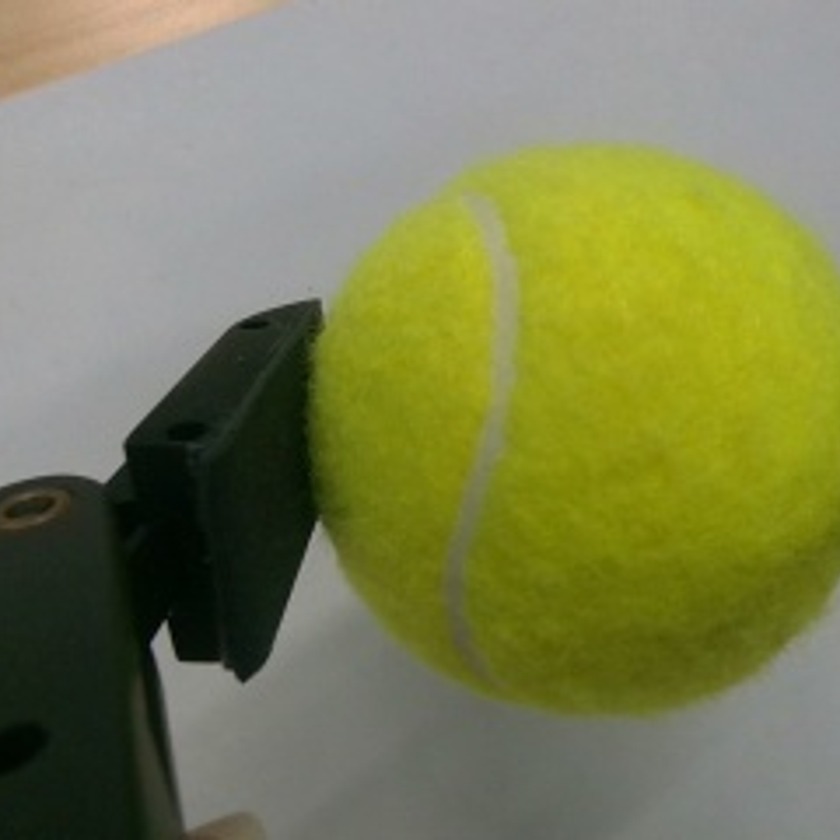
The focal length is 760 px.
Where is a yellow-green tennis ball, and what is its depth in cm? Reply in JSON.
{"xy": [596, 411], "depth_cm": 7.6}
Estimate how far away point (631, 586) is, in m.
0.078
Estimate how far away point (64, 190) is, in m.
0.199
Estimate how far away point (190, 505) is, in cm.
7.6
